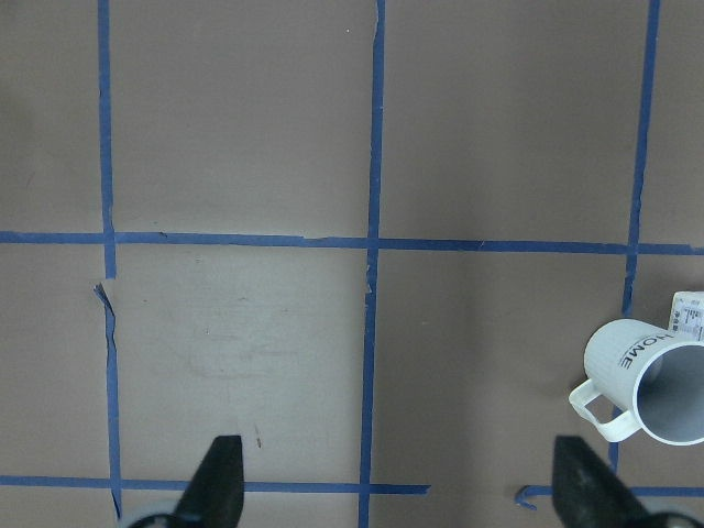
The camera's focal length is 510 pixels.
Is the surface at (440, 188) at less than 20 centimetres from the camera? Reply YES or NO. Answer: NO
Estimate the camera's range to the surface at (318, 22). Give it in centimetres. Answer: 45.2 centimetres or so.
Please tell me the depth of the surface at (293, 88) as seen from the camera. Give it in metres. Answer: Around 0.458 metres.
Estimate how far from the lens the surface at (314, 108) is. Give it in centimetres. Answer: Roughly 46.0 centimetres.
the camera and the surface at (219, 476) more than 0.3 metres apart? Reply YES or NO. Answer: NO
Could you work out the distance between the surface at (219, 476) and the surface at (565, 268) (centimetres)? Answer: Roughly 42.6 centimetres in a straight line.
